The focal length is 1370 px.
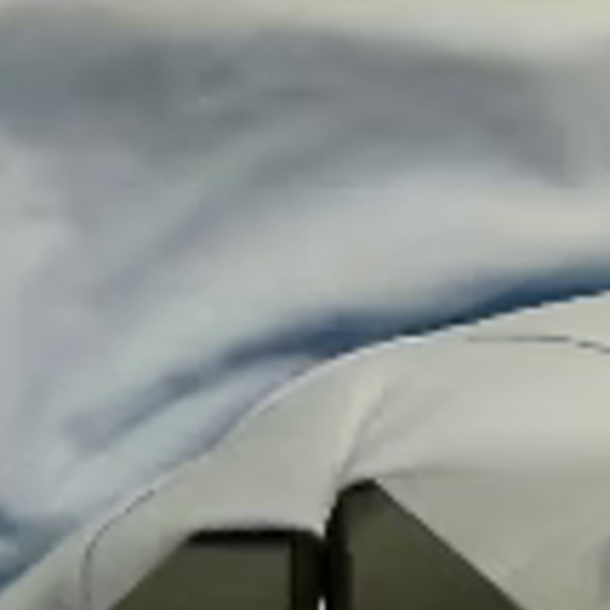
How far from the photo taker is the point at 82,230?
0.296 meters

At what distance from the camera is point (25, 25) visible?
0.284 meters

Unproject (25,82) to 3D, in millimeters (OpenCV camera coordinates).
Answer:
(-58, -46, 287)

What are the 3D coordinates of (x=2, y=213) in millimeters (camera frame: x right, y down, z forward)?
(-63, -19, 286)

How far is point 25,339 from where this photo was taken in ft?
0.939

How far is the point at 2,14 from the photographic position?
0.281 metres

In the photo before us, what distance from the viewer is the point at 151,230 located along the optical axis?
0.303 m

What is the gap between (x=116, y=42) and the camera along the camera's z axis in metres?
0.296

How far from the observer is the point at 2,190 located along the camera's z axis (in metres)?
0.286

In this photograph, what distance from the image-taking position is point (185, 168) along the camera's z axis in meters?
0.309

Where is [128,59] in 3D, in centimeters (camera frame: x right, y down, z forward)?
(-3.8, -5.3, 29.8)

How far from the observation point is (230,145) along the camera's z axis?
12.36 inches
